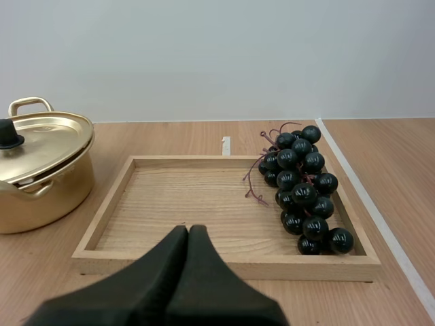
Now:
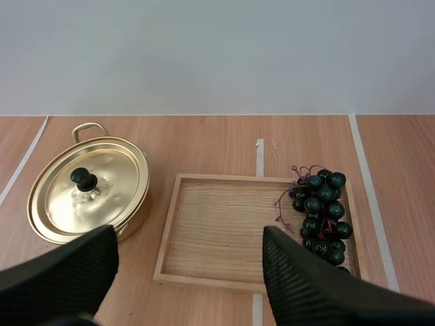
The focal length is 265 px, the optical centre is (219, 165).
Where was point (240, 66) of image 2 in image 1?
[204, 58]
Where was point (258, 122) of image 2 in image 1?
[224, 125]
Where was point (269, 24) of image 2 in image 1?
[230, 11]
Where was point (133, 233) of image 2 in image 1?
[60, 219]
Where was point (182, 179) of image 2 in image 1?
[134, 162]
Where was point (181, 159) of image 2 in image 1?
[137, 153]
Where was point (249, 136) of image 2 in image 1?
[214, 135]
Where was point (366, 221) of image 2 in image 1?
[351, 197]
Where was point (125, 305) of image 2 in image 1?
[17, 308]
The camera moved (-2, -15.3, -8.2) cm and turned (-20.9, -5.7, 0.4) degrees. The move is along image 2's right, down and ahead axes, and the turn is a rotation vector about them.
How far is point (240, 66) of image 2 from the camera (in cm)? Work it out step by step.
In image 1: (204, 58)
Lens distortion: small
Without the rotation = (204, 58) rotated by (20.9, 5.7, -0.4) degrees = (229, -81)
Parallax in y = -81 - 66 = -147 px
Pixels from centre = -81 - 165 = -246 px
Depth = (focal length * move down - pixels from centre * move ahead) / parallax = (265 * (-15.3) - (-246) * (-8.2)) / (-147) = (-4054.5 - 2017.2) / (-147) = -6071.7 / (-147) = 41.3 cm
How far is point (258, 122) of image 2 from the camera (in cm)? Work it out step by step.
In image 1: (224, 125)
Lens distortion: small
Without the rotation = (224, 125) rotated by (20.9, 5.7, -0.4) degrees = (253, 14)
Parallax in y = 14 - 122 = -108 px
Pixels from centre = 14 - 165 = -151 px
Depth = (focal length * move down - pixels from centre * move ahead) / parallax = (265 * (-15.3) - (-151) * (-8.2)) / (-108) = (-4054.5 - 1238.2) / (-108) = -5292.7 / (-108) = 49.0 cm
